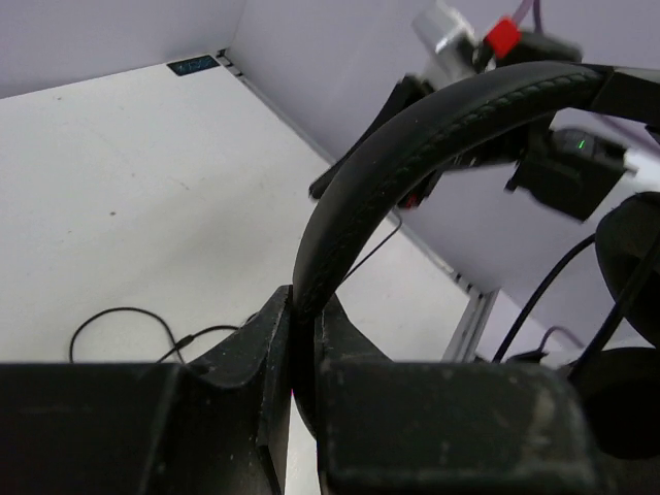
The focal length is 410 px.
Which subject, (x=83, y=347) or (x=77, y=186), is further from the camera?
(x=77, y=186)

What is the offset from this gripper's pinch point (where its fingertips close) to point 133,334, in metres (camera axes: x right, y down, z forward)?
(-0.207, 0.077, 0.303)

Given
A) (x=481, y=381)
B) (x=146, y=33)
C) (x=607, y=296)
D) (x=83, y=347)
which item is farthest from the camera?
(x=607, y=296)

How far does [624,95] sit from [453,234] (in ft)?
2.414

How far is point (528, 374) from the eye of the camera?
35 mm

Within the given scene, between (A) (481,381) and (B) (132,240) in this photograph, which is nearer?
(A) (481,381)

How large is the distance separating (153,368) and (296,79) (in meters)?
0.847

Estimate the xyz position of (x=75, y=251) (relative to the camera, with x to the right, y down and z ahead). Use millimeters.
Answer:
(-289, 0, 471)

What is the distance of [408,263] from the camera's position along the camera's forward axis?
737mm

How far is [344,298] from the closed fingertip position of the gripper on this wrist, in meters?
0.479

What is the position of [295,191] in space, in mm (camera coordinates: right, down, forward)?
(-46, -104, 700)

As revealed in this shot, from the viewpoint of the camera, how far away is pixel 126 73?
26.01 inches

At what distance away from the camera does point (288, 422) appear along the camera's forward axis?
0.327 feet

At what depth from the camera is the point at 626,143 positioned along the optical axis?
0.562 meters

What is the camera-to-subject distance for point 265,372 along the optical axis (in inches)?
2.97

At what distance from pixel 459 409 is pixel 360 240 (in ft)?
0.237

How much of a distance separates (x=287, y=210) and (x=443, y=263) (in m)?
0.342

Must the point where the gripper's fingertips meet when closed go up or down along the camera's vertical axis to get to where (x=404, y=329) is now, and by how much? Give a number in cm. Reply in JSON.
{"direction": "down", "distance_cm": 10.8}

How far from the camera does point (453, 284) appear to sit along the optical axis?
76.6cm

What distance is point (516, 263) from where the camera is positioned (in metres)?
0.772

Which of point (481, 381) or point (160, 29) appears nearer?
point (481, 381)

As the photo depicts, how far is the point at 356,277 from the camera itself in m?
0.657

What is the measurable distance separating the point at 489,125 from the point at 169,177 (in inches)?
22.35

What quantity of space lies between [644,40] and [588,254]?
1.093ft

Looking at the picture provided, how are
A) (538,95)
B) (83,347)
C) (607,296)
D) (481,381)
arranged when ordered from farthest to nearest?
(607,296)
(83,347)
(538,95)
(481,381)

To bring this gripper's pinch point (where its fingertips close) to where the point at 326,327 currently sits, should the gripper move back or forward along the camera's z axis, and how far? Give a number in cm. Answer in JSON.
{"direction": "back", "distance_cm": 4.7}

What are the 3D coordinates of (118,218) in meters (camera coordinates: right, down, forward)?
(-0.263, -0.043, 0.518)
